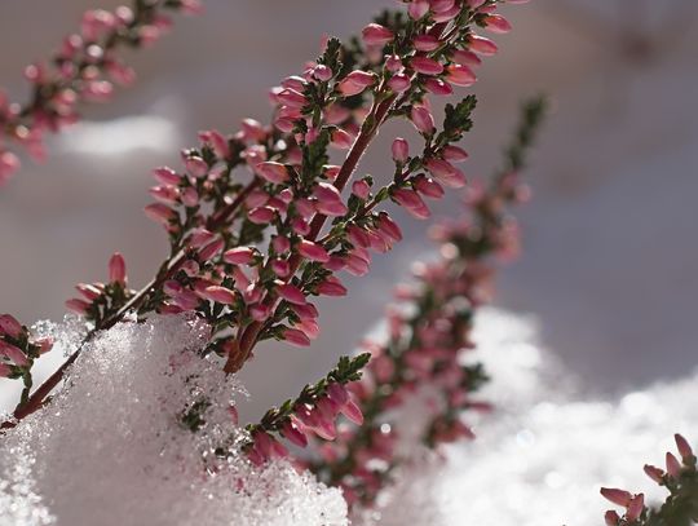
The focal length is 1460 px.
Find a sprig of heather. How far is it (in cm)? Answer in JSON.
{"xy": [428, 340], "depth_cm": 20.9}
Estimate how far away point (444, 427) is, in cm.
21.2
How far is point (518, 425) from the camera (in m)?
0.227
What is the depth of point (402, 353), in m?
0.207
